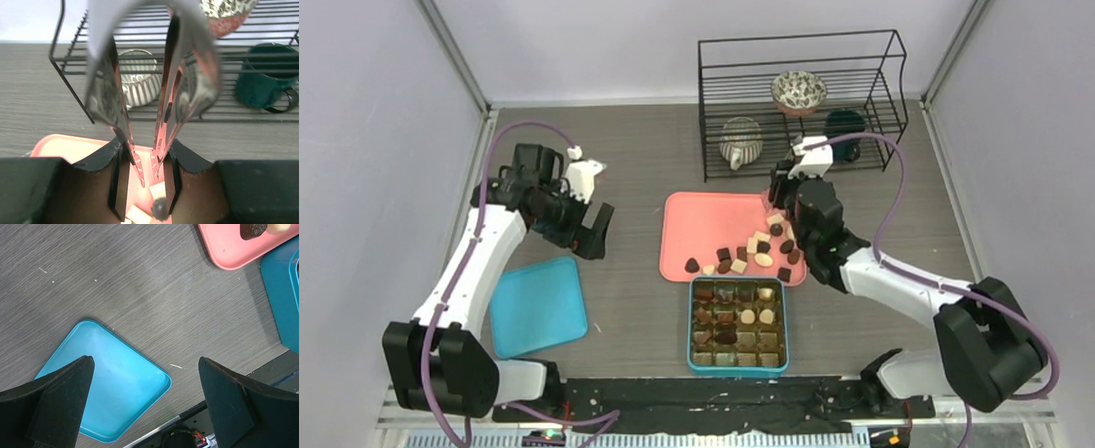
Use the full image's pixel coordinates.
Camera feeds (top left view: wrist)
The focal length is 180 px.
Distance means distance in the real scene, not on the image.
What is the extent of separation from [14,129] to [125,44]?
0.328 m

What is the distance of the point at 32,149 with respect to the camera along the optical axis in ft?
1.139

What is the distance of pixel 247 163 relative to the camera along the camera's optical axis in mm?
37

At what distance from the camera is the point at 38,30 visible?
0.533m

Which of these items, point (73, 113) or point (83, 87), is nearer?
point (73, 113)

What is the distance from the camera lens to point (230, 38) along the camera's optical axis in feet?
1.484

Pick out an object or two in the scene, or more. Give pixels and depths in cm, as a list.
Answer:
- tray (70, 147): 34.1 cm

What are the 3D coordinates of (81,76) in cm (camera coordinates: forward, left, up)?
(44.2, 16.8, 8.5)

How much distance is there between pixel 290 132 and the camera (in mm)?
328

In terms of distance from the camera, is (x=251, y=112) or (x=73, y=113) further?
(x=73, y=113)

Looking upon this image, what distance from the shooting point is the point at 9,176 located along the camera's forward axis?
3.6 cm

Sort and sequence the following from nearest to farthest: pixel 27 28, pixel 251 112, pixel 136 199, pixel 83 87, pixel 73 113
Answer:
1. pixel 136 199
2. pixel 251 112
3. pixel 73 113
4. pixel 83 87
5. pixel 27 28

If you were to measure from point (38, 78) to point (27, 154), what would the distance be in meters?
0.199

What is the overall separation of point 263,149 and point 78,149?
329mm

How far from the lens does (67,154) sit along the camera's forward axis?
1.094 ft

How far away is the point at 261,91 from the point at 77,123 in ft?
1.138

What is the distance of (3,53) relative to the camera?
51.5 cm

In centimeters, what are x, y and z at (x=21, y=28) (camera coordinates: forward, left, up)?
(53.5, 38.1, 24.6)
